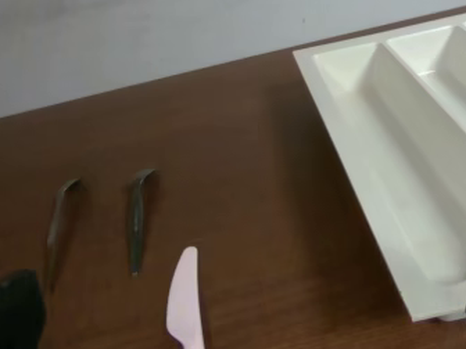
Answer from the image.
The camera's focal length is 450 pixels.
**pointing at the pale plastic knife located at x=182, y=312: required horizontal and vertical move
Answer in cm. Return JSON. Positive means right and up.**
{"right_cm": -5.0, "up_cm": -16.1}

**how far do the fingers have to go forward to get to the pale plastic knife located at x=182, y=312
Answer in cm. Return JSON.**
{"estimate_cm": 13.9}

